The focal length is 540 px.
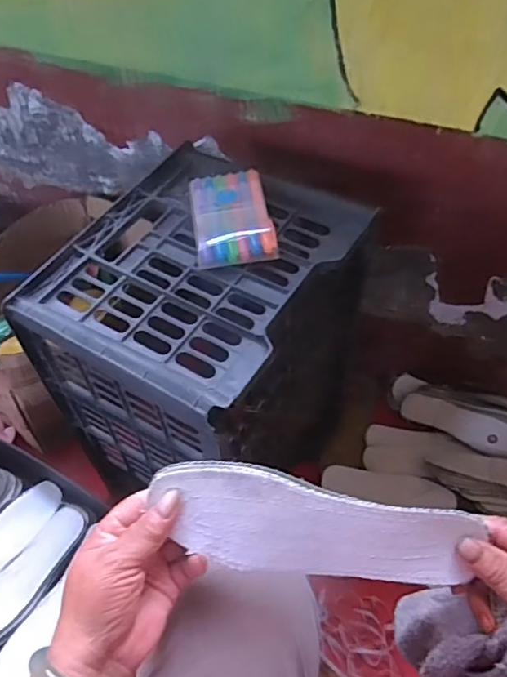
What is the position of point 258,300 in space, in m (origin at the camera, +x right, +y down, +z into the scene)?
(0.004, -0.037, 0.570)

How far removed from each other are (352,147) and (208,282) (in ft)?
0.995

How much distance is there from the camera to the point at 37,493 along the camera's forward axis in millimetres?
783

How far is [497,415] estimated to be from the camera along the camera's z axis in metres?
0.900

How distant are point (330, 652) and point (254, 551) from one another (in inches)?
20.50

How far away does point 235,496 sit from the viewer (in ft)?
1.137

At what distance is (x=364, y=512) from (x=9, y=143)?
0.993m

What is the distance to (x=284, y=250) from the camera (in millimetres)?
618

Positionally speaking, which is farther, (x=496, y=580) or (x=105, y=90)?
(x=105, y=90)

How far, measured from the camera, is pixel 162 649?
1.194 ft

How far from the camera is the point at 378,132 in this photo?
72.5 cm

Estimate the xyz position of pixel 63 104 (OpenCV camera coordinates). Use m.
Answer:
(-0.313, -0.376, 0.925)

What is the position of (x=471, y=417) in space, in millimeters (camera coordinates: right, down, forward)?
(363, 136, 919)

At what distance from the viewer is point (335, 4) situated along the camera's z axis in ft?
2.139

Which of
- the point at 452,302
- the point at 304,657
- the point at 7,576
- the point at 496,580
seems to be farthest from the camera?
the point at 452,302

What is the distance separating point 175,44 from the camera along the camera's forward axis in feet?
2.491

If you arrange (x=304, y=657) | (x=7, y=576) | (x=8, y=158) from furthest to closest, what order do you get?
(x=8, y=158)
(x=7, y=576)
(x=304, y=657)

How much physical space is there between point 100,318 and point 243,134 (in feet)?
1.266

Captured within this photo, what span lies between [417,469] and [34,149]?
34.95 inches

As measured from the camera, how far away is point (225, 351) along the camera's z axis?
1.744 ft

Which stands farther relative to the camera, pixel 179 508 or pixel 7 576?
pixel 7 576

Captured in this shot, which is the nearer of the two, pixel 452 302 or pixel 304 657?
pixel 304 657
